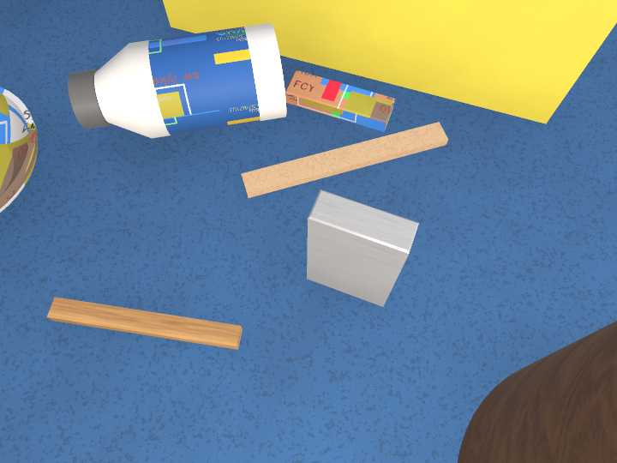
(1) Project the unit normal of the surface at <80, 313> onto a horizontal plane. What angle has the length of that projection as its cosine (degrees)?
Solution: 90
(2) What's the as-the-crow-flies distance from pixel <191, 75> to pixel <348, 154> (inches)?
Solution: 3.7
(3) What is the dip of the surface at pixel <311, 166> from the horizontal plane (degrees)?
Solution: 0
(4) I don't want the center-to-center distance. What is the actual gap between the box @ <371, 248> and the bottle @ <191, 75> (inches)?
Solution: 3.1
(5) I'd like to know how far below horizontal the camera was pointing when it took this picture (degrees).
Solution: 65
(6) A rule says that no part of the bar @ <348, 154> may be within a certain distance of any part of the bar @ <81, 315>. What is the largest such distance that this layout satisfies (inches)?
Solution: 2.8
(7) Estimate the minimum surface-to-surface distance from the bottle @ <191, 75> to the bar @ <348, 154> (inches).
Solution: 1.0
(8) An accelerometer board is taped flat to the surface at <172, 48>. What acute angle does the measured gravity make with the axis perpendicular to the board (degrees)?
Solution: 5
